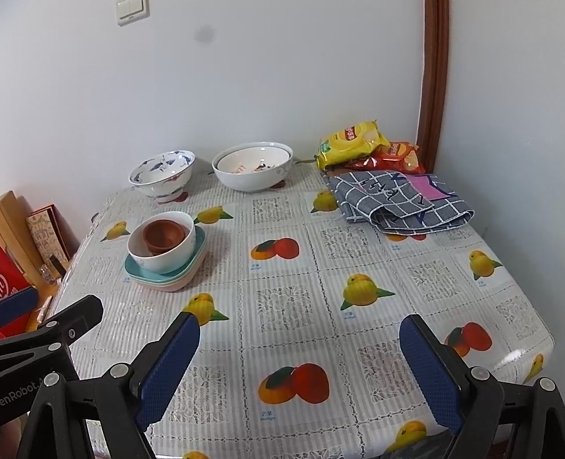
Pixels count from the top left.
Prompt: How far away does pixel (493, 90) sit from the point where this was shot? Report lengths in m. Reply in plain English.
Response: From the viewpoint of this photo, pixel (493, 90) is 0.423 m away.

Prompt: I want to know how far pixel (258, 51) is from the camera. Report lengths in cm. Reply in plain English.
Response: The camera sees pixel (258, 51) at a depth of 57.6 cm.

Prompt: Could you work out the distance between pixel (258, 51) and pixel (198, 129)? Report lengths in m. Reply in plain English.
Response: The segment joining pixel (258, 51) and pixel (198, 129) has a length of 0.264 m.

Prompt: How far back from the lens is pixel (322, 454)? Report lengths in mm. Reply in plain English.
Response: Seen from the camera, pixel (322, 454) lies at a depth of 209 mm.

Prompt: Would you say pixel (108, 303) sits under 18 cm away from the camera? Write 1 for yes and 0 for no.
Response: 0

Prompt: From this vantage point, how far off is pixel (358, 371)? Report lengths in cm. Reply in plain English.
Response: The camera is separated from pixel (358, 371) by 28.4 cm.

